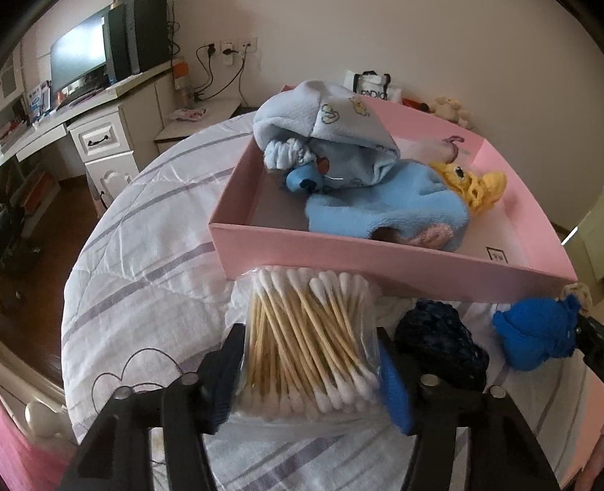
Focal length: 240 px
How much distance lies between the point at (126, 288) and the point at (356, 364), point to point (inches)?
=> Approximately 5.9 inches
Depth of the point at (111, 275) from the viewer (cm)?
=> Approximately 14.1 centimetres
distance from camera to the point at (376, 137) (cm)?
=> Approximately 14.7 centimetres
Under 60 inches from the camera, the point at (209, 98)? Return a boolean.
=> True
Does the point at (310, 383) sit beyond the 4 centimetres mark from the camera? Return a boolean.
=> True
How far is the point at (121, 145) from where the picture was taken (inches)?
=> Approximately 29.5 inches
